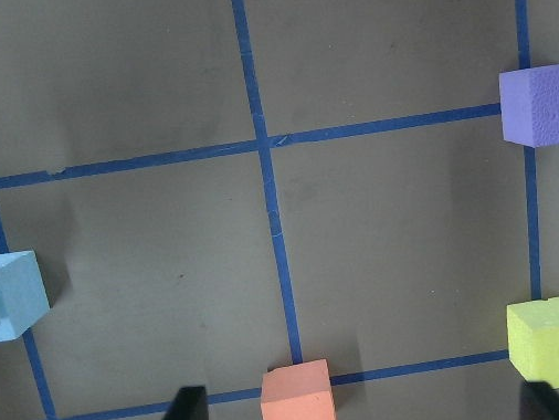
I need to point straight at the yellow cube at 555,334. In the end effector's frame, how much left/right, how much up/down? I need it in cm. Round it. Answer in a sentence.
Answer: The in-plane displacement from the gripper axis to the yellow cube at 555,334 amounts to 19 centimeters right and 8 centimeters down.
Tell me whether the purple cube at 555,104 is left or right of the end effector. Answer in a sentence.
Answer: Horizontally, the purple cube at 555,104 is offset from the gripper to the right.
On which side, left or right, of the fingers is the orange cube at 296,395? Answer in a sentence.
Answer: The orange cube at 296,395 is positioned to the gripper's left.
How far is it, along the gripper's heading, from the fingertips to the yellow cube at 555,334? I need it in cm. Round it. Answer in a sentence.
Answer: To be level with the yellow cube at 555,334, the gripper must still advance 27 centimeters.
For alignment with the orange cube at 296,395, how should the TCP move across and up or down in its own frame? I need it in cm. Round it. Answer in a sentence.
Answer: In the gripper's own frame, pointing the fingers straight at the orange cube at 296,395 calls for a shift of 4 centimeters left and 13 centimeters down.
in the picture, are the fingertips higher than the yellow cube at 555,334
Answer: No.
